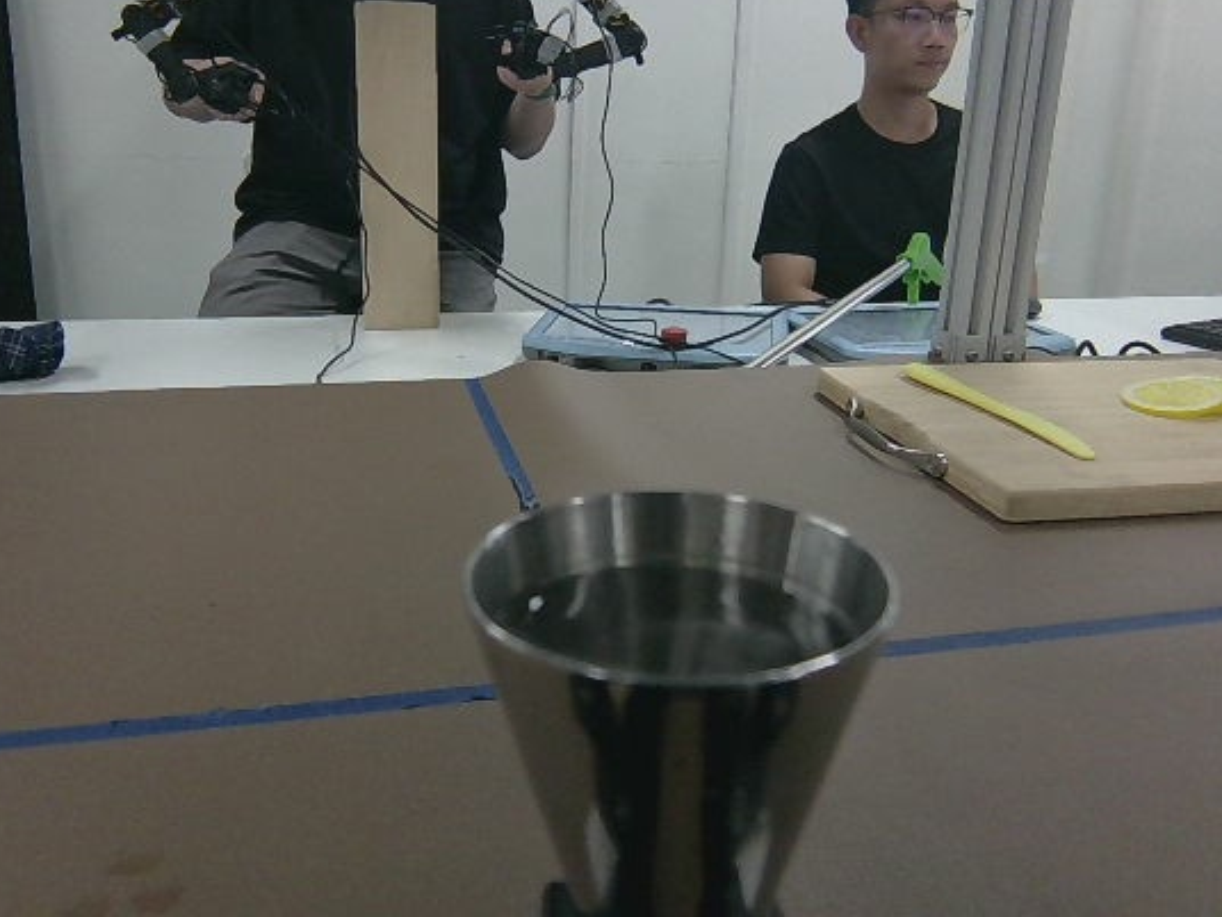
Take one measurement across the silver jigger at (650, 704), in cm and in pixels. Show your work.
Physical size ~ 3.7 cm
Edge pixels: (504, 704), (851, 704)
Size in pixels = 851 - 504 = 347 px
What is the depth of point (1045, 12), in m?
0.75
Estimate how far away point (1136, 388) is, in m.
0.69
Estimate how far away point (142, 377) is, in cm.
110.6
